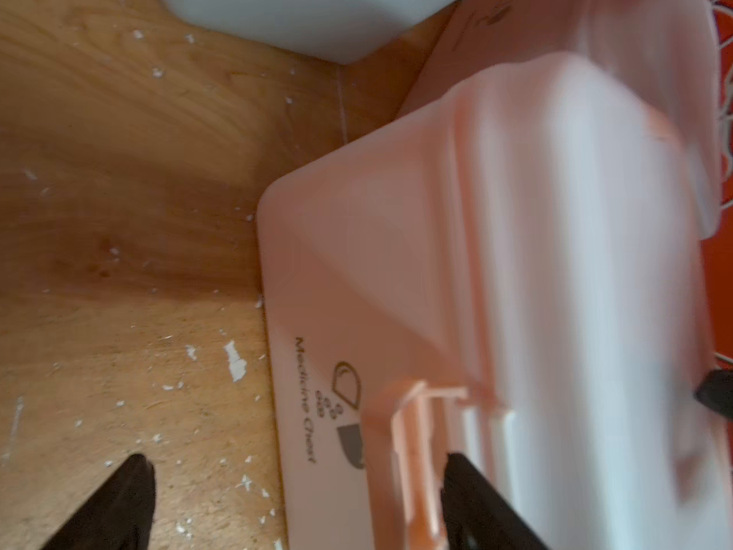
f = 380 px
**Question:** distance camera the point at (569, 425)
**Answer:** Roughly 11.7 centimetres.

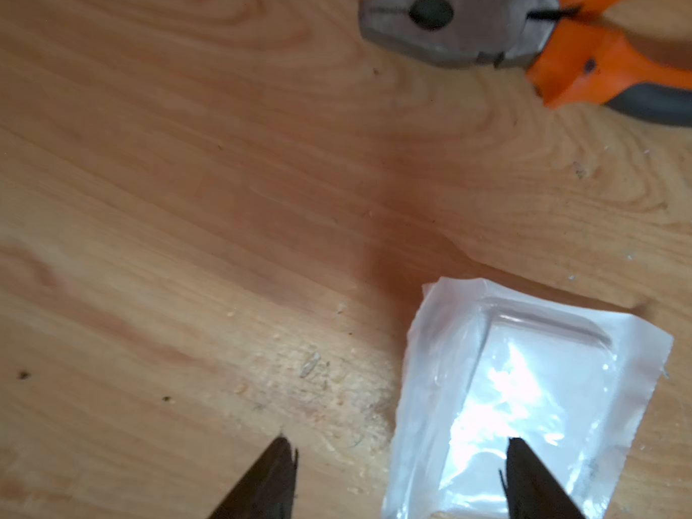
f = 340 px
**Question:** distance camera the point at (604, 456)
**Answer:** Roughly 12.3 centimetres.

